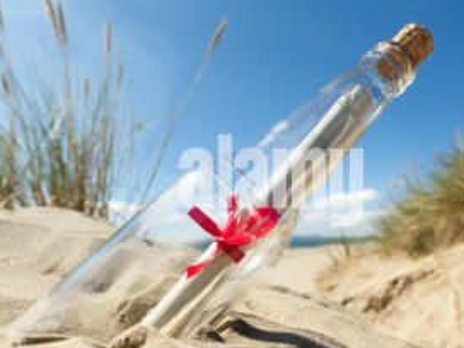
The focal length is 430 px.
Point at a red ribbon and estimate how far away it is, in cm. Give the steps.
Position in the image: (232, 231)
Edges: (186, 268), (277, 212)
Apparent size = √((277 - 186)² + (268 - 212)²) = 107 px
Actual size ≈ 5.9 cm
Depth = focal length × actual size / apparent size = 430 × 5.9 / 107 = 23.7 cm
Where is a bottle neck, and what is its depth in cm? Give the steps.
Position in the image: (386, 72)
Edges: (382, 104), (389, 41)
Apparent size = √((389 - 382)² + (104 - 41)²) = 63 px
Actual size ≈ 4.1 cm
Depth = focal length × actual size / apparent size = 430 × 4.1 / 63 = 28.0 cm
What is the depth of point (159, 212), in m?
0.28
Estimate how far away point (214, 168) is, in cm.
26.9
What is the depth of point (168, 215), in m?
0.28
